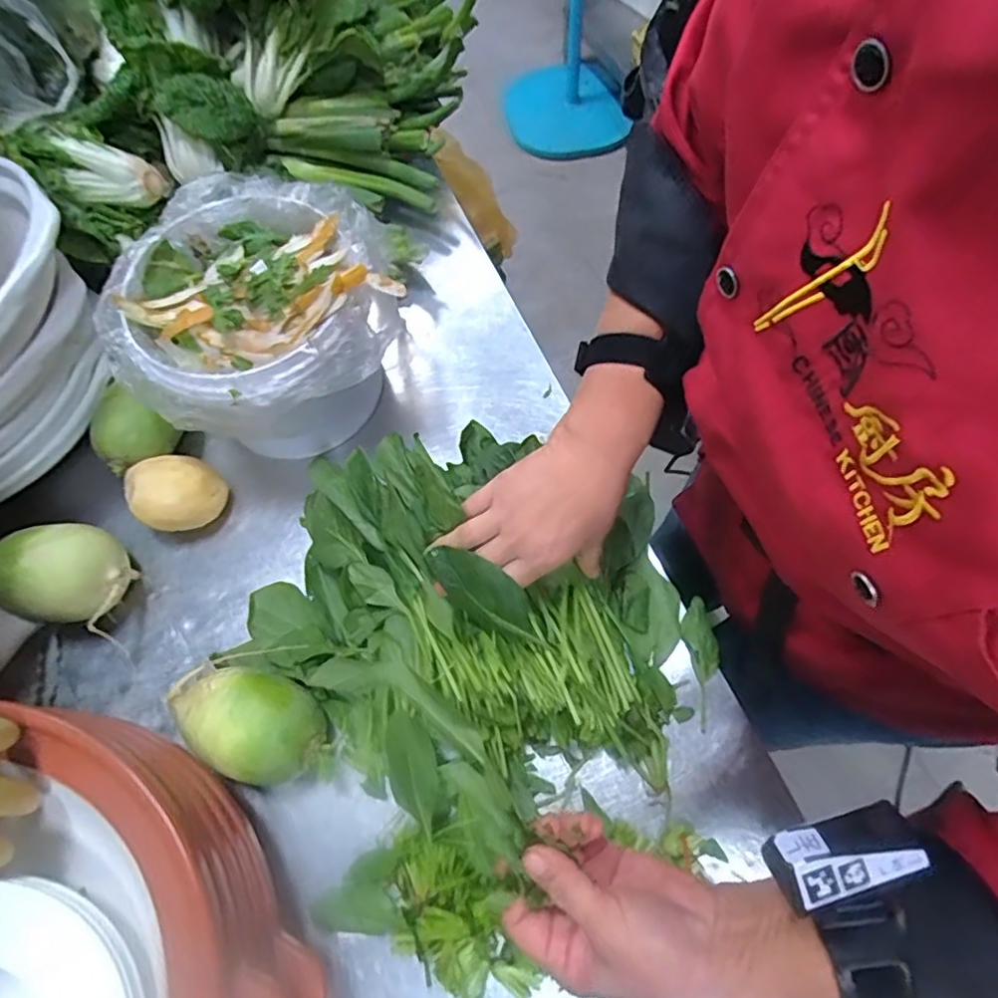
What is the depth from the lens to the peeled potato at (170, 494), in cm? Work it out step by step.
Opposite edges: (123, 493), (229, 493)
Physical size parallel to the image plane ~ 9.9 cm
Size in the image = 229 - 123 = 106 px
Focal length ~ 620 px
Distance from the camera = focal length * physical size / size in the image = 620 * 9.9 / 106 = 57.9 cm
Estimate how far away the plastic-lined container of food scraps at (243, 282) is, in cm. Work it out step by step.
Opposite edges: (95, 315), (399, 315)
Physical size parallel to the image plane ~ 28.0 cm
Size in the image = 399 - 95 = 304 px
Distance from the camera = focal length * physical size / size in the image = 620 * 28.0 / 304 = 57.1 cm
